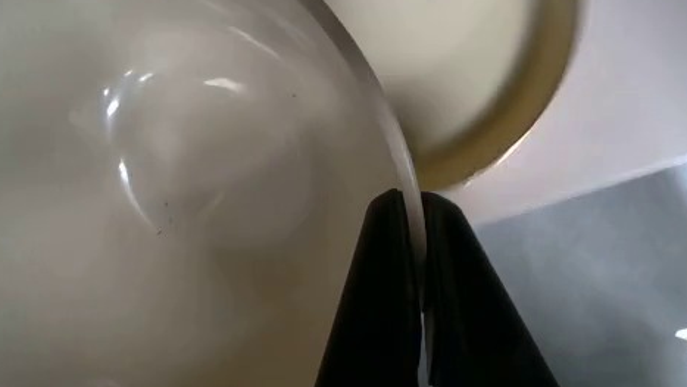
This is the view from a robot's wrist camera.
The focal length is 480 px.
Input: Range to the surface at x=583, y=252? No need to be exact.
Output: 562 mm.
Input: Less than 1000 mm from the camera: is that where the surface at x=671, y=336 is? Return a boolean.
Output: True
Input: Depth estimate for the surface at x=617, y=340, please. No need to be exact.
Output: 549 mm.
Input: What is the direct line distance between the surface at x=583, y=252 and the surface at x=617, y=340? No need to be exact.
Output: 113 mm.
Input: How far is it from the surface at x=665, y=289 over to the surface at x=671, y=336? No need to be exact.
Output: 56 mm.
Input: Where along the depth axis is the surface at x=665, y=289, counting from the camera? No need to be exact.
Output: 530 mm.
